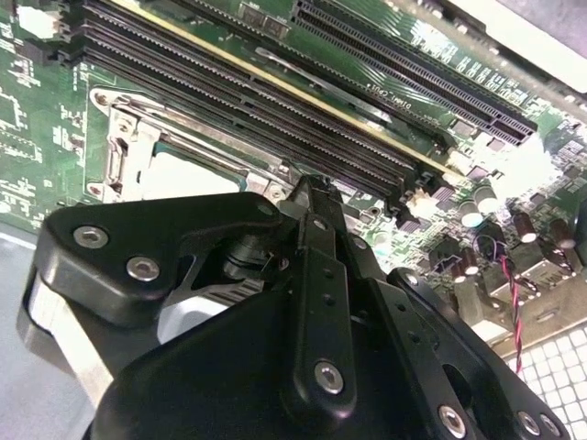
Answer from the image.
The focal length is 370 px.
depth at pixel <104, 85> - 145 mm.
far object pixel <387, 397> vs pixel <234, 280> - Pixel <234, 280>.
further back: pixel <200, 346> or pixel <347, 25> - Pixel <347, 25>.
distance between pixel <347, 25> and pixel <200, 346> - 97 mm.
estimated 3D distance, pixel <234, 280> to pixel <60, 283> - 48 mm.
distance from camera to pixel <216, 269> - 106 mm.
camera range to pixel <60, 283> - 67 mm.
Distance (pixel <104, 85>, pixel <387, 397>) - 149 mm.
